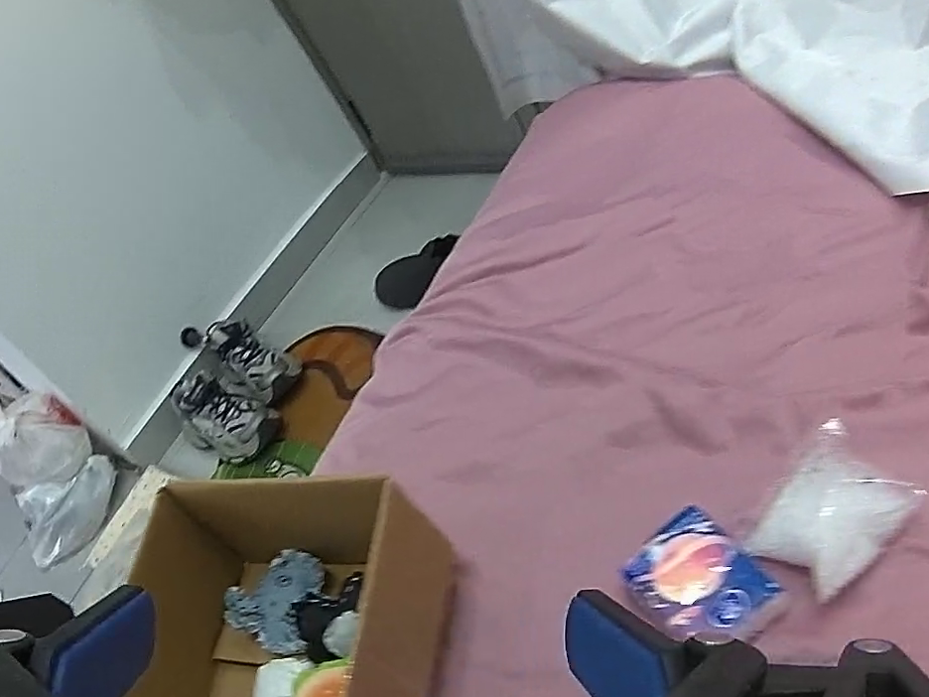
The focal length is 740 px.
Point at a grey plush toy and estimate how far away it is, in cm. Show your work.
Location: (263, 613)
Endpoints: (259, 643), (285, 549)
Size in pixels = sqrt((285 - 259)^2 + (643 - 549)^2) = 98 px
Real size: about 6.0 cm
Distance = focal length * real size / size in pixels = 740 * 6.0 / 98 = 45.3 cm
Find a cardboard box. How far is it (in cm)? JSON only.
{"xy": [213, 536], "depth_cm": 45.9}
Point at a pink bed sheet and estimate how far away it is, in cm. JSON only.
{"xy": [676, 281], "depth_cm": 45.4}
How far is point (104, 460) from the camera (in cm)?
141.0
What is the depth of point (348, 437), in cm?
52.7
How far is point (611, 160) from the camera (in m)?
0.565
